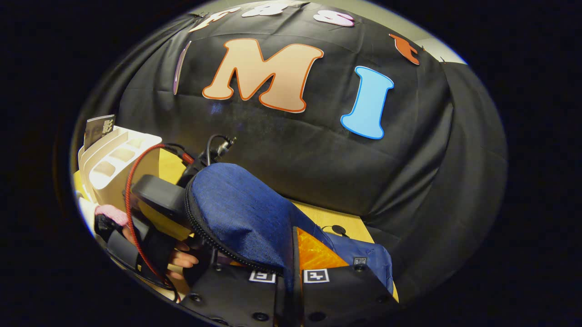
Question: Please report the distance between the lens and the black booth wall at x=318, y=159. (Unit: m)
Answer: about 0.440 meters

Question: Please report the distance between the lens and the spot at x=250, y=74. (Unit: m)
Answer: about 0.356 meters

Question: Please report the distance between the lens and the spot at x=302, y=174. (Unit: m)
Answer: about 0.461 meters

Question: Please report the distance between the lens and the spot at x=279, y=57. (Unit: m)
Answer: about 0.333 meters

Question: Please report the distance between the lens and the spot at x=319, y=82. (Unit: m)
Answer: about 0.370 meters

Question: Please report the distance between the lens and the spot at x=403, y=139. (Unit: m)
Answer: about 0.387 meters

